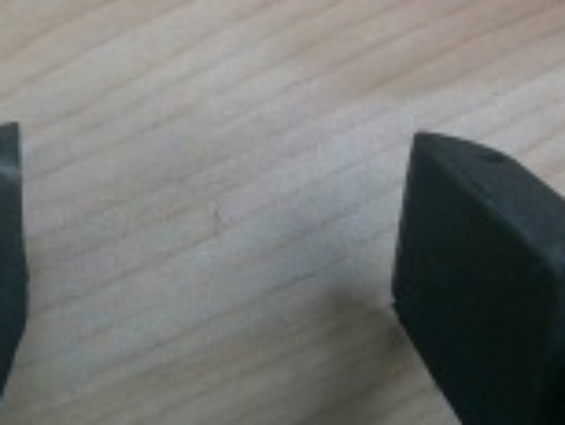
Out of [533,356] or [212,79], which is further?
[212,79]

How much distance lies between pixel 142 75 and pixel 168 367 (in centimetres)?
4.7

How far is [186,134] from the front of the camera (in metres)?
0.122

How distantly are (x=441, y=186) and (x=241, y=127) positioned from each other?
0.044 m

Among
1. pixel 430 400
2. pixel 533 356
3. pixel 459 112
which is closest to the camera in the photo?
pixel 533 356

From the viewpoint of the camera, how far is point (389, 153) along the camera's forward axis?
5.03 inches

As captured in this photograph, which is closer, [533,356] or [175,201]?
[533,356]

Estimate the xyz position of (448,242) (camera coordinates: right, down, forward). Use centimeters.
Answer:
(1.7, 0.3, 8.7)

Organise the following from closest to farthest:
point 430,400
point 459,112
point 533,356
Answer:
point 533,356 → point 430,400 → point 459,112

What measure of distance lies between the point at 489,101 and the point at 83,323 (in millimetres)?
75

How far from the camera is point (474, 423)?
0.276 ft

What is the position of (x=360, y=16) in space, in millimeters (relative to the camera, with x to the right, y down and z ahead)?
(13, -33, 139)

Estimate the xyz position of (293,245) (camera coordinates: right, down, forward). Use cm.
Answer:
(0.1, 0.5, 11.7)

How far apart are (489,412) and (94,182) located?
6.2cm

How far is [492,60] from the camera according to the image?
0.461 feet

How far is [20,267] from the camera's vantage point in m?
0.101

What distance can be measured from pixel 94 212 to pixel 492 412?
5.9 centimetres

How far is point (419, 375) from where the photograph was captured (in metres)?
0.112

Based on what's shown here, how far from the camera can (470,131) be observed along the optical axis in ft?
0.436

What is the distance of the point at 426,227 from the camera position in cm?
9.2

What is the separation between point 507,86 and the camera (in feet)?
0.455
